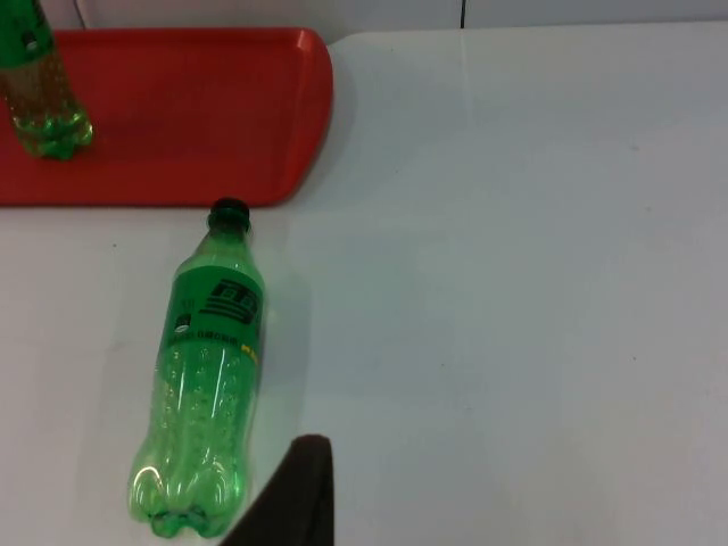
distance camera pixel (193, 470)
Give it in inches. 15.0 inches.
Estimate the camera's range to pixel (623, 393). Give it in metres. 0.450 metres.
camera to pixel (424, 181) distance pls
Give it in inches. 23.2 inches.
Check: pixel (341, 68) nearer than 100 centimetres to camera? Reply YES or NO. YES.
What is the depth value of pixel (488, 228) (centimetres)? 55.1 centimetres.
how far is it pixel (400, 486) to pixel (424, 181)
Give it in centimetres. 27.4 centimetres.
